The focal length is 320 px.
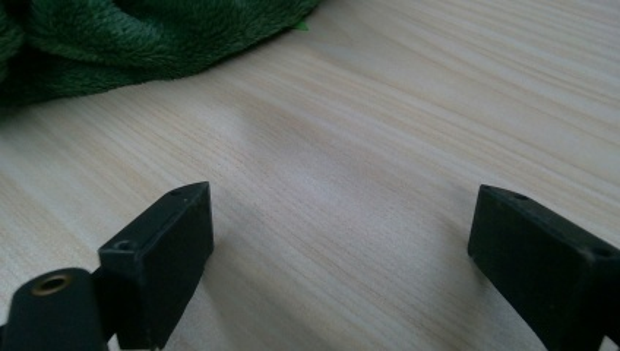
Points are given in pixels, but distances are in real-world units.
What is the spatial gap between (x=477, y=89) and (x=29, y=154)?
0.180 meters

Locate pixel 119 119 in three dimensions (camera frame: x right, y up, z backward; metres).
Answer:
(-0.077, 0.023, -0.127)

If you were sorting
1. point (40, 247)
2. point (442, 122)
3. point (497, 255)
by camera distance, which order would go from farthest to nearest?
point (442, 122) > point (40, 247) > point (497, 255)

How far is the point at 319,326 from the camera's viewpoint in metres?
0.091

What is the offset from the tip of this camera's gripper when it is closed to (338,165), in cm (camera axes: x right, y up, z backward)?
(0.2, 1.0, -0.5)

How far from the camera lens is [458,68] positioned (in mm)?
141

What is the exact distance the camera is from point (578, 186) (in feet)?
0.370

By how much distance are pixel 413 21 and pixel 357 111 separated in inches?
2.61

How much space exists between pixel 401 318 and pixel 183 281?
0.061m

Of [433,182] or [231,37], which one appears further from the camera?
[231,37]

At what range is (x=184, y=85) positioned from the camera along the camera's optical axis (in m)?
0.136

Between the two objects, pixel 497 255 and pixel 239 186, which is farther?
pixel 239 186

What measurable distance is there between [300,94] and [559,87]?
11.1cm

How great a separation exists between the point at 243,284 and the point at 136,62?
0.323ft

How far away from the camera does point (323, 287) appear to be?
96 millimetres

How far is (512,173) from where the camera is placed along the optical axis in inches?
4.54

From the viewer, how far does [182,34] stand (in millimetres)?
128

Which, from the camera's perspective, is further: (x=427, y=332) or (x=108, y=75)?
(x=108, y=75)

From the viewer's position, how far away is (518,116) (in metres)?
0.128

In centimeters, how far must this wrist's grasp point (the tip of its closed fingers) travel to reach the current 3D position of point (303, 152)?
2.0

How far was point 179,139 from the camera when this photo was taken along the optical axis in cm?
12.3

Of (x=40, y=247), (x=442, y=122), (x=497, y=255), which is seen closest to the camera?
(x=497, y=255)

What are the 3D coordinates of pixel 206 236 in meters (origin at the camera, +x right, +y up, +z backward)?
(-0.027, -0.016, -0.084)

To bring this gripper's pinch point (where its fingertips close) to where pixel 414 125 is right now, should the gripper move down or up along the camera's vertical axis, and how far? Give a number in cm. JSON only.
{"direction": "up", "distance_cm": 2.7}

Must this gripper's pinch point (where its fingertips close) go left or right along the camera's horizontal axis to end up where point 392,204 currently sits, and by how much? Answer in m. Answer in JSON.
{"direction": "right", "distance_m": 0.020}

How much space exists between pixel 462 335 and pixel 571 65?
0.431 feet

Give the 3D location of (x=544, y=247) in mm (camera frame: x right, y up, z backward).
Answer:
(45, -14, -60)
